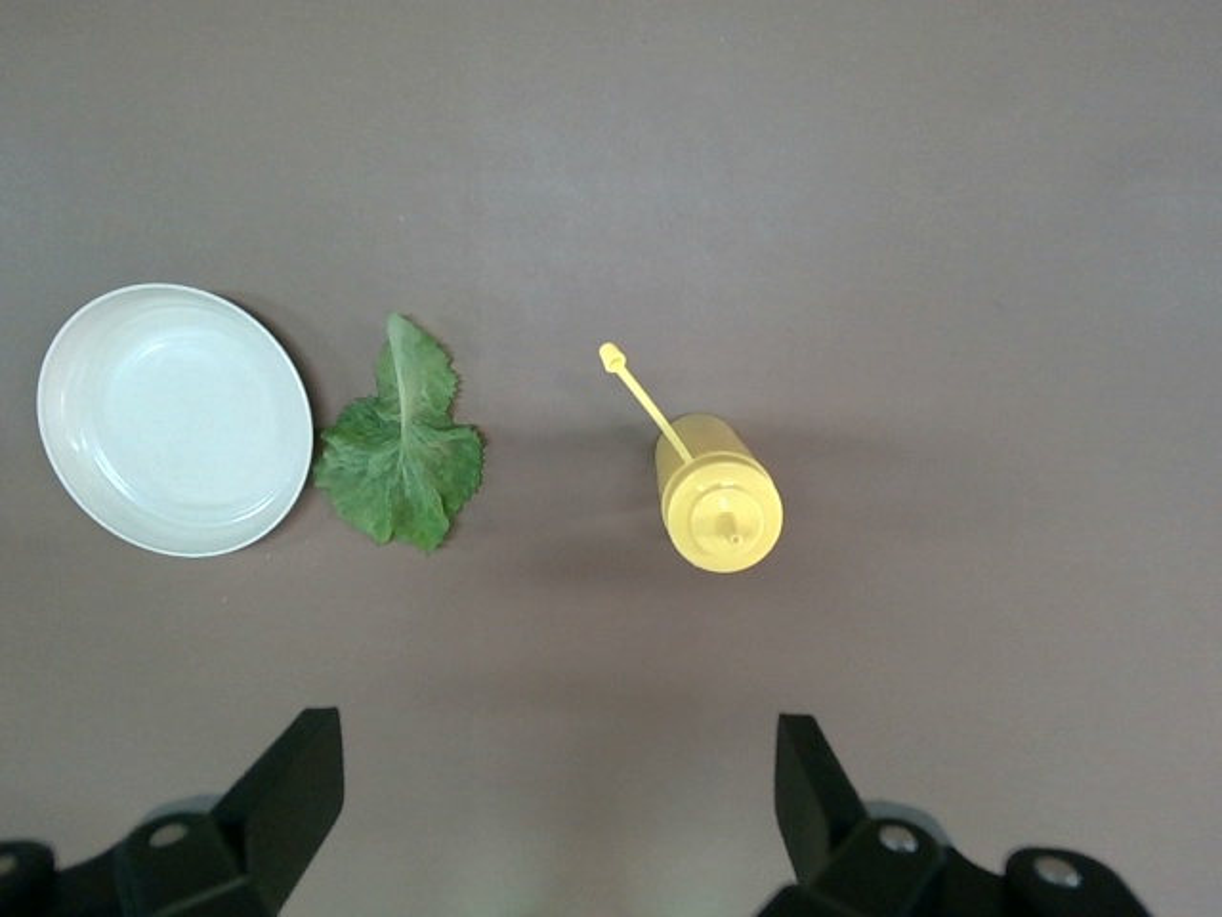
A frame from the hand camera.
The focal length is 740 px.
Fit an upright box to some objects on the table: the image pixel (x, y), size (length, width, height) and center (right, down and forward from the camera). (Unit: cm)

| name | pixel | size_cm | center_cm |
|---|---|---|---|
| yellow cup with straw | [720, 509] | [13.0, 6.0, 17.3] | [4.6, -1.9, 45.9] |
| green lettuce leaf | [394, 465] | [15.2, 11.2, 2.9] | [-14.6, -0.9, 53.9] |
| white plate | [174, 419] | [19.3, 19.2, 2.1] | [-31.7, -2.6, 54.4] |

